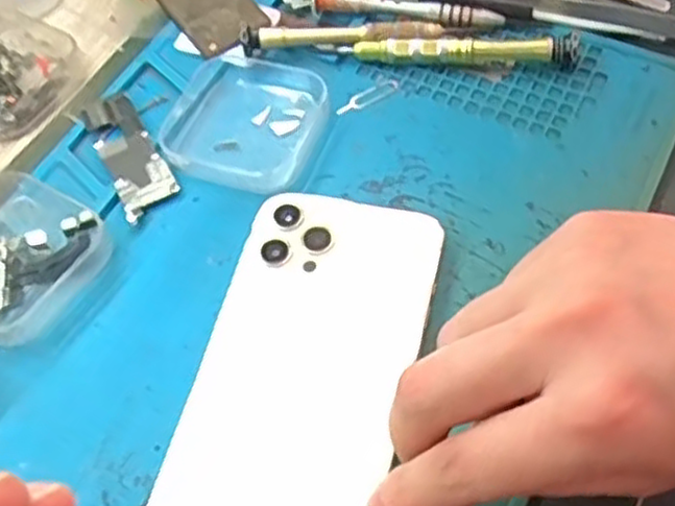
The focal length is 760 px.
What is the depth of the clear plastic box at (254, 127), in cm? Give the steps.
Endpoints: (160, 128), (326, 128)
Actual span ≈ 7.4 cm
Span in pixels = 326 − 160 = 166 px
Depth = focal length × actual span / span in pixels = 760 × 7.4 / 166 = 33.9 cm
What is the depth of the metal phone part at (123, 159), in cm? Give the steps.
Endpoints: (97, 99), (154, 205)
Actual span ≈ 5.3 cm
Span in pixels = √((154 − 97)² + (205 − 99)²) = 120 px
Depth = focal length × actual span / span in pixels = 760 × 5.3 / 120 = 33.6 cm
